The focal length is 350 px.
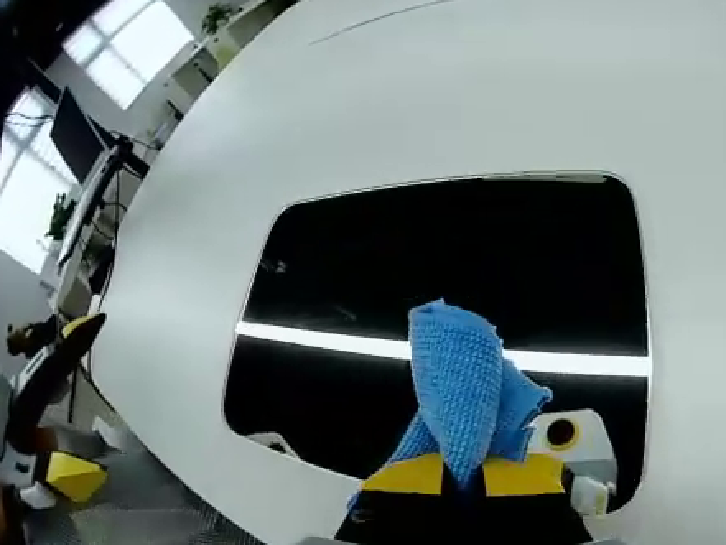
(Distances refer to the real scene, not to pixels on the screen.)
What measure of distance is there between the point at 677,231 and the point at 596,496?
0.125 meters

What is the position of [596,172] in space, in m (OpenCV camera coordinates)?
(0.116, -0.055, 0.143)

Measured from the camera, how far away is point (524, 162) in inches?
6.69

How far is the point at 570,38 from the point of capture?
0.205m

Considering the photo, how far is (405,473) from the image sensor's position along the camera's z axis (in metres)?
0.079

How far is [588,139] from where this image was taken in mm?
156

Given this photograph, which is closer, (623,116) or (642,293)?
(642,293)

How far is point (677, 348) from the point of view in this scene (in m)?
0.093

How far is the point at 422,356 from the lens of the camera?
9.7 cm

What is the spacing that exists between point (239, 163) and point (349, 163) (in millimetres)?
172

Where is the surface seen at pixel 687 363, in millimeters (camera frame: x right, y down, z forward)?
(126, 34, 88)

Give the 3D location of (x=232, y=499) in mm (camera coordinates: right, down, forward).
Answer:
(-92, 138, 176)

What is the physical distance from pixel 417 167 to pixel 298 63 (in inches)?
14.06

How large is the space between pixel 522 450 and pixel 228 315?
218mm

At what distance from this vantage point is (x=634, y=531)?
7.3cm

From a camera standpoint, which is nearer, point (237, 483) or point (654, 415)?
point (654, 415)

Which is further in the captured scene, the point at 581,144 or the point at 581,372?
the point at 581,144

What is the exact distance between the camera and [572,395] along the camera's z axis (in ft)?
0.348

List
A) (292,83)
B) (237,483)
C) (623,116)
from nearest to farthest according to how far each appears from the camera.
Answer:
(623,116), (237,483), (292,83)

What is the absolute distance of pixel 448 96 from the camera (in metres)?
0.229

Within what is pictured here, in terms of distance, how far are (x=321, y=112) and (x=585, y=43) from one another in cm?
24.3

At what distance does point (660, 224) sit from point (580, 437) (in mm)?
107

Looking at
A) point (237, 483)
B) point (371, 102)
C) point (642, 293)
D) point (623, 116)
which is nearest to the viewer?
point (642, 293)
